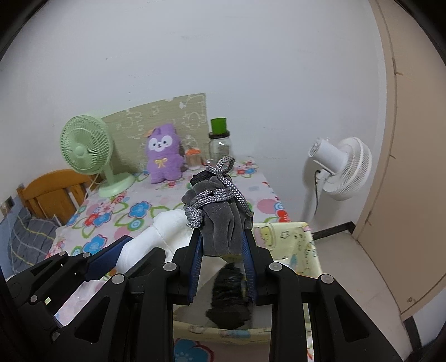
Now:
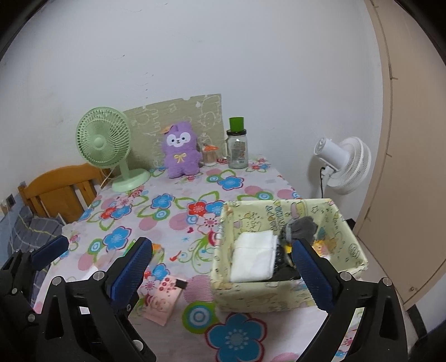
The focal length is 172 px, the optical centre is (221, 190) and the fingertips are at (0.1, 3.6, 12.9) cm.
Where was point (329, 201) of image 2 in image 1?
[303, 226]
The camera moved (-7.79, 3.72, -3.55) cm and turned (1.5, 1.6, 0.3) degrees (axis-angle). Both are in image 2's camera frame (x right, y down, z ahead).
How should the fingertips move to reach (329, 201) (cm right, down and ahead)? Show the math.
Same point in image 1: (303, 226)
Lens distortion: too large to triangulate
Depth by eye ≈ 26.2 cm
Right of the camera ≈ 19.1 cm
Down from the camera ≈ 1.8 cm
Offset = (right, down, depth) - fingertips = (19.1, 1.8, 26.2) - (0.1, 3.6, 12.9) = (19.0, -1.8, 13.3) cm
If I closed now, would that point be between the fingertips? no
